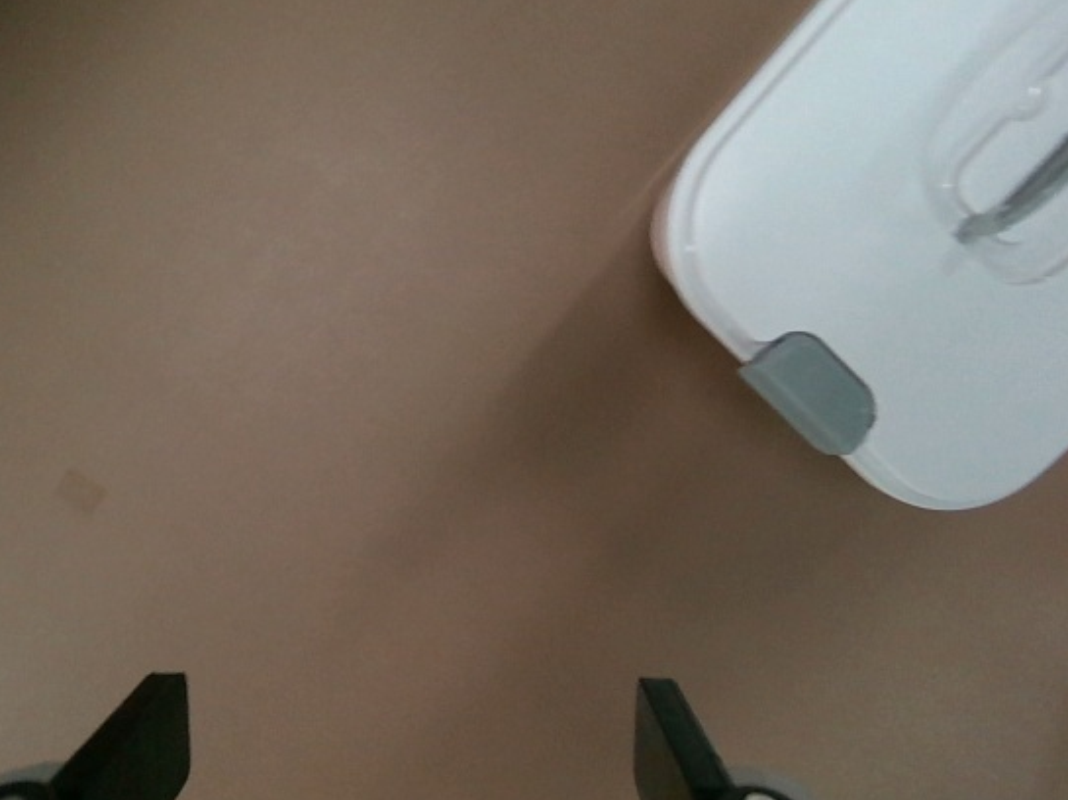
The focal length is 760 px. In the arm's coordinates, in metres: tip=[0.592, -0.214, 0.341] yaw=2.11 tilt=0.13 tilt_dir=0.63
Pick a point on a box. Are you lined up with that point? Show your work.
Box: pixel (890, 224)
Going straight down, the gripper lands at: (440, 392)
Gap right in the image ≈ 0.207 m
Gap up in the image ≈ 0.100 m
Image right, in the arm's axes = (cos(yaw), sin(yaw)) = (cos(2.11), sin(2.11)) = (-0.513, 0.858)
Image up, in the arm's axes = (-sin(yaw), cos(yaw)) = (-0.858, -0.513)
Move = gap right * image right + gap up * image up = 0.207 * (-0.513, 0.858) + 0.100 * (-0.858, -0.513) = (-0.192, 0.126) m
Target = tip + move = (0.592, -0.214) + (-0.192, 0.126) = (0.400, -0.088) m
Length of the move = sqrt((-0.192)^2 + 0.126^2) = 0.230 m
Lined up (within 0.02 m)? 0.230 >= 0.02, so no
